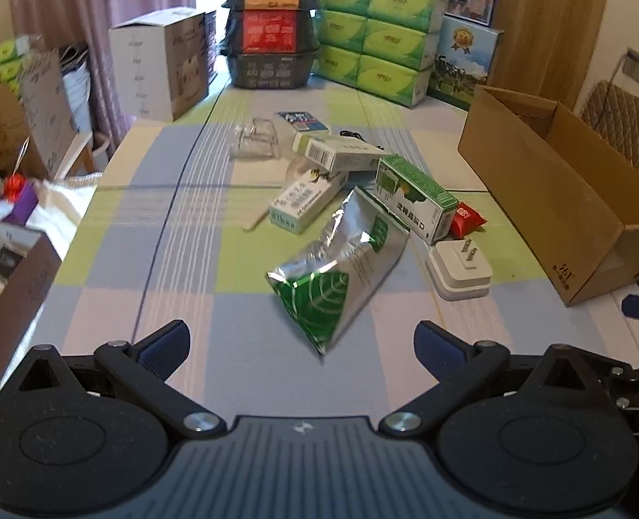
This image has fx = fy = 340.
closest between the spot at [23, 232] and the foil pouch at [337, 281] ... the foil pouch at [337, 281]
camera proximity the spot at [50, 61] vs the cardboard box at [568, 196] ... the cardboard box at [568, 196]
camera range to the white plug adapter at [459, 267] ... 33.1 cm
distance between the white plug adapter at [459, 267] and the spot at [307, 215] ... 17.4 cm
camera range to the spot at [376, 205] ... 38.1 cm
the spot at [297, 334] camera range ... 29.8 cm
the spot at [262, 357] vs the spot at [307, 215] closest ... the spot at [262, 357]
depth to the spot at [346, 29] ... 60.0 cm
